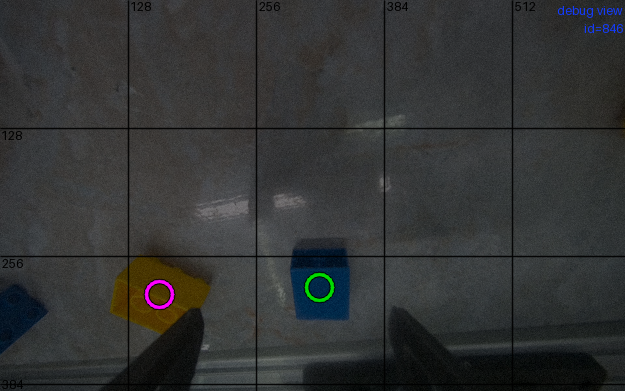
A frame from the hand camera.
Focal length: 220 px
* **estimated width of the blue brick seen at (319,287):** 3.1 cm.
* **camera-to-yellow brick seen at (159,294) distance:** 12.4 cm.
